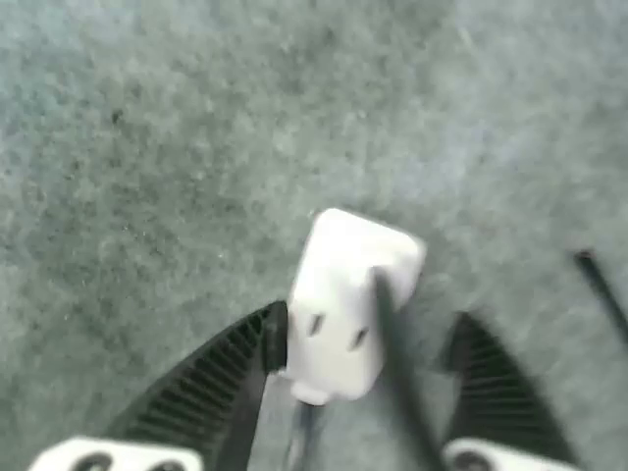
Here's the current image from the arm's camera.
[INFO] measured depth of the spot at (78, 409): 146 millimetres
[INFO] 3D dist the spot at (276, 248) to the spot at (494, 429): 79 millimetres
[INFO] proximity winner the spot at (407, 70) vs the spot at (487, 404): the spot at (487, 404)
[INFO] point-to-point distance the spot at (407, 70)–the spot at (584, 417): 125 millimetres
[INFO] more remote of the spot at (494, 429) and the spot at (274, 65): the spot at (274, 65)
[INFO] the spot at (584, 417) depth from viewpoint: 146 millimetres
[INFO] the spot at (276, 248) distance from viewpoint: 137 millimetres
